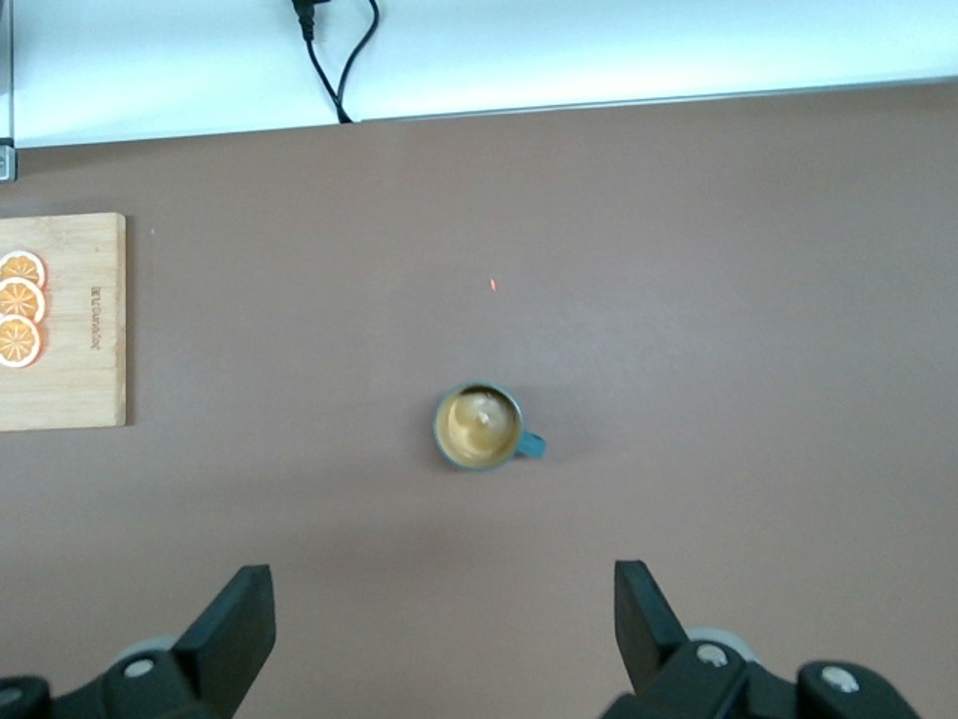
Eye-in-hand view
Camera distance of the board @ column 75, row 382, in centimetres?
about 62.7 cm
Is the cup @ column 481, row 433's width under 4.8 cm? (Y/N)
N
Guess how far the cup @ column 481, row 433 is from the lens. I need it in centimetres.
about 61.1 cm
